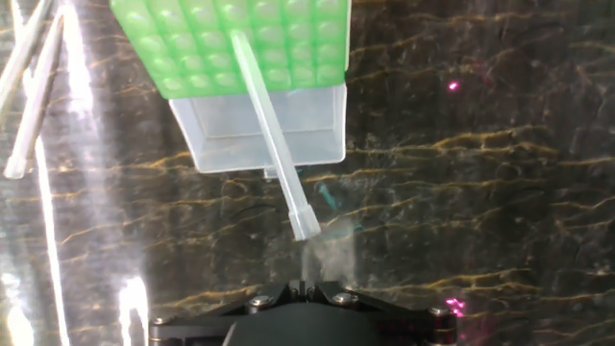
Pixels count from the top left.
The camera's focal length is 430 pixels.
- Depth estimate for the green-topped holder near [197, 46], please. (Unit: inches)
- about 9.7 inches
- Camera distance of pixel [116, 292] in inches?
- about 17.2 inches
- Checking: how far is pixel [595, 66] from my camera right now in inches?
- about 14.9 inches
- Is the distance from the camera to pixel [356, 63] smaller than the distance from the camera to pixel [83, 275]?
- yes
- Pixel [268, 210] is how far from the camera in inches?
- about 16.3 inches
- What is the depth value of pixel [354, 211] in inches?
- about 16.4 inches
